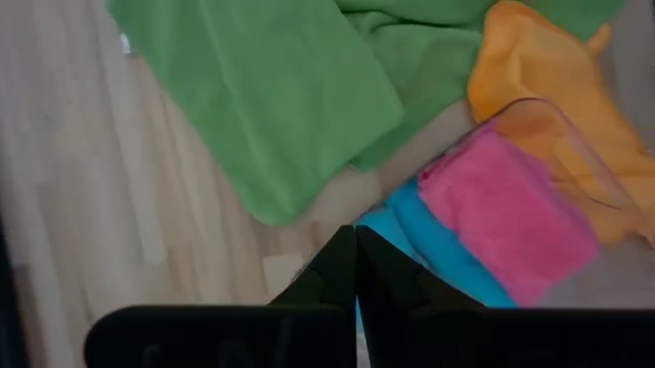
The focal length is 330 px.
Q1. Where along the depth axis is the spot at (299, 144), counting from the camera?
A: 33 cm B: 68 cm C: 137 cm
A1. A

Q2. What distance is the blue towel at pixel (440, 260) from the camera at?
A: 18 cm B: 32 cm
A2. B

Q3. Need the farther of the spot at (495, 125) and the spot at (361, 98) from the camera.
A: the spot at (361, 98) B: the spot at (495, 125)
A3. A

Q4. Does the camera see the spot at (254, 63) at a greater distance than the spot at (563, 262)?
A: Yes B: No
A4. A

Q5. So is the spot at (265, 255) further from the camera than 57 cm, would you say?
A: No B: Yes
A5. A

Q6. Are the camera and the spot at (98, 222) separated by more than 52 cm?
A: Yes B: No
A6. B

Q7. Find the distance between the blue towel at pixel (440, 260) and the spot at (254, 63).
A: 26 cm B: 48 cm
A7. A

